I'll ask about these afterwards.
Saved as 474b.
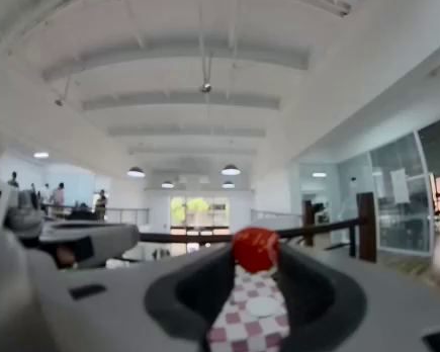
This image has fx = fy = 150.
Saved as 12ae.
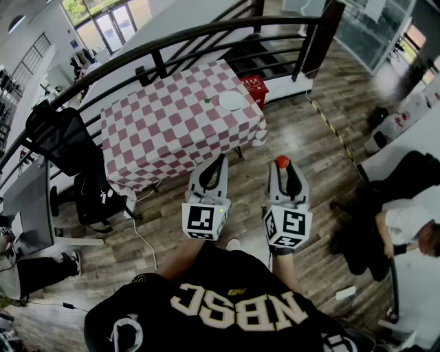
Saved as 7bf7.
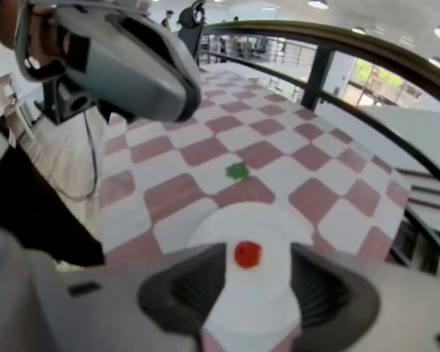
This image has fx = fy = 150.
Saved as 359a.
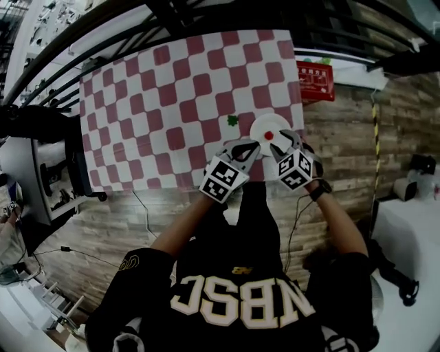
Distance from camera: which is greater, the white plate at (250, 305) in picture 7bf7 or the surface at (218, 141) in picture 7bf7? the surface at (218, 141) in picture 7bf7
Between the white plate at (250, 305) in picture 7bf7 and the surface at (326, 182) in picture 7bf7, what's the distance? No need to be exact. They're about 23 centimetres apart.
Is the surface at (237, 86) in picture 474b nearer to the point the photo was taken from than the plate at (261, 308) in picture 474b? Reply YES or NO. NO.
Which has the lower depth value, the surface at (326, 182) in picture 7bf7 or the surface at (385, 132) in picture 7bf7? The surface at (326, 182) in picture 7bf7 is closer.
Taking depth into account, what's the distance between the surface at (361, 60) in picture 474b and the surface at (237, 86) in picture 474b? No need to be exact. The distance is about 260 centimetres.
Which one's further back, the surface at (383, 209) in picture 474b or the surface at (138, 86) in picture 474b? The surface at (138, 86) in picture 474b is further away.
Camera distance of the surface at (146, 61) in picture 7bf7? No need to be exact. Around 8 centimetres.
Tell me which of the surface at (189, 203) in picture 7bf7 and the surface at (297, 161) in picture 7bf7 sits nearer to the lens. The surface at (189, 203) in picture 7bf7.
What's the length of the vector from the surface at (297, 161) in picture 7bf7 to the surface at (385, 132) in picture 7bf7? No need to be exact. My estimate is 35 centimetres.
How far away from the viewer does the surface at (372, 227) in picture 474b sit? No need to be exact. 105 centimetres from the camera.
